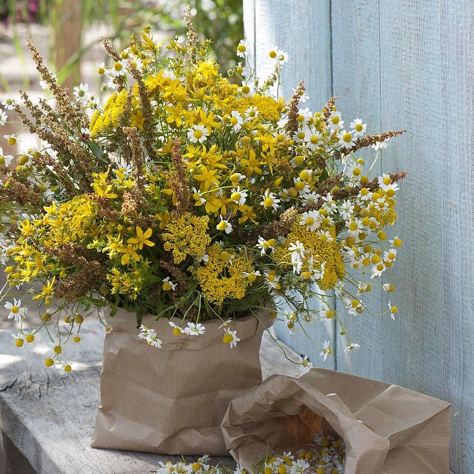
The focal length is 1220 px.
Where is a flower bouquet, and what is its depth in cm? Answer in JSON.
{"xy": [174, 232], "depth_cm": 115.9}
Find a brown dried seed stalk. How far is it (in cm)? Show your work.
Position in the image: (145, 110)
Edges: (132, 61), (155, 160)
Apparent span = √((155 - 132)² + (160 - 61)²) = 102 px
Real span ≈ 10.1 cm
Distance = focal length × real span / apparent span = 1220 × 10.1 / 102 = 120.8 cm
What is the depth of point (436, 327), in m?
1.253
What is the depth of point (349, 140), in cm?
122.6
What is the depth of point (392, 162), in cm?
131.9
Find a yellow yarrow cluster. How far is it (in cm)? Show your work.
Position in the image: (315, 252)
Edges: (287, 238), (345, 271)
Apparent span = √((345 - 287)² + (271 - 238)²) = 67 px
Real span ≈ 6.5 cm
Distance = focal length × real span / apparent span = 1220 × 6.5 / 67 = 118.4 cm
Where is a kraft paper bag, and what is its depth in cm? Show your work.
Position in the image: (346, 416)
Edges: (228, 411), (448, 432)
Apparent span = √((448 - 228)² + (432 - 411)²) = 221 px
Real span ≈ 21.6 cm
Distance = focal length × real span / apparent span = 1220 × 21.6 / 221 = 119.2 cm
